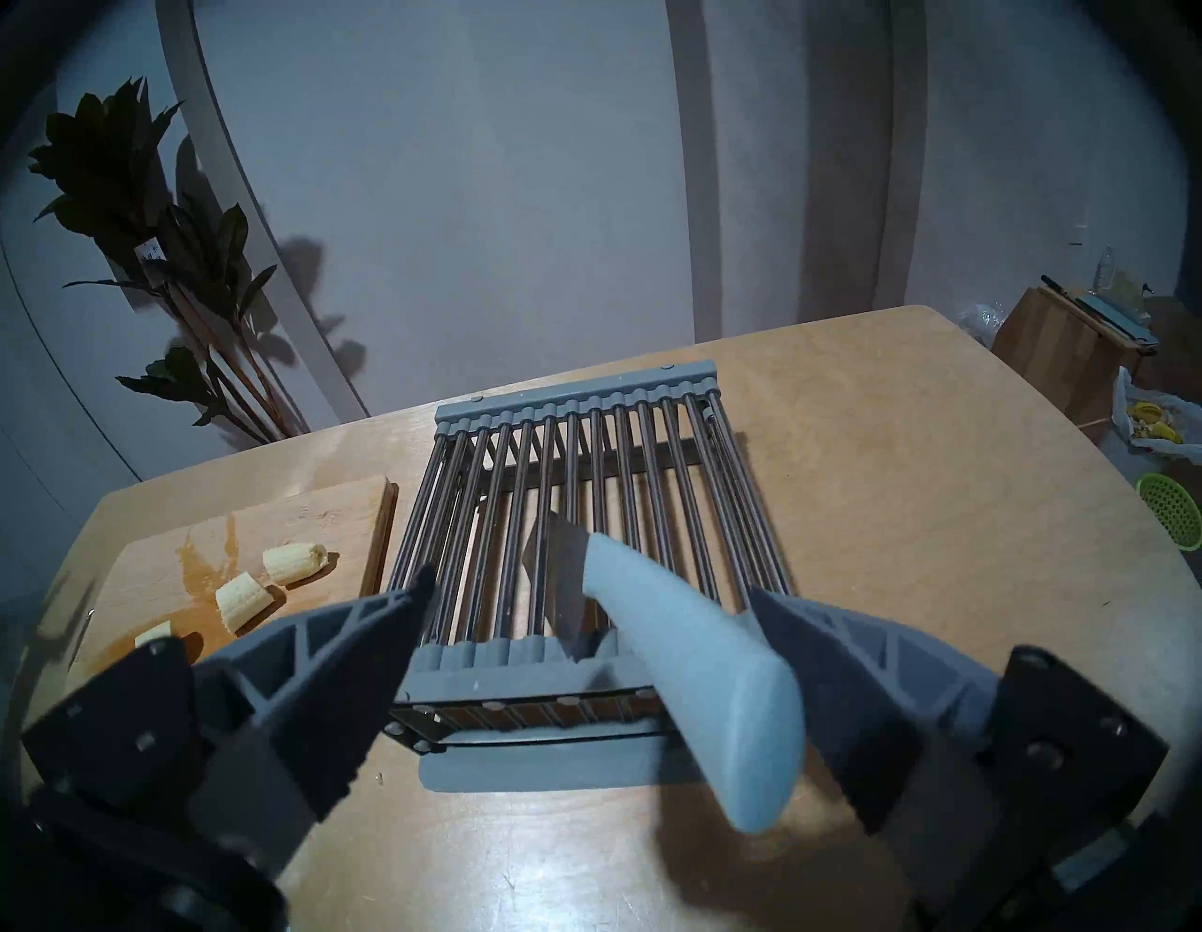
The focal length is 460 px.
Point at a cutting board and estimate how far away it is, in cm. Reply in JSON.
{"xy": [169, 574], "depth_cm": 37.6}
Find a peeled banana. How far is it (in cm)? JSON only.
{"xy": [294, 561], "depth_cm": 33.0}
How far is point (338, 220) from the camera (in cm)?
133.5
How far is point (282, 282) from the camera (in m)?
1.364
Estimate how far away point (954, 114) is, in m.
1.084
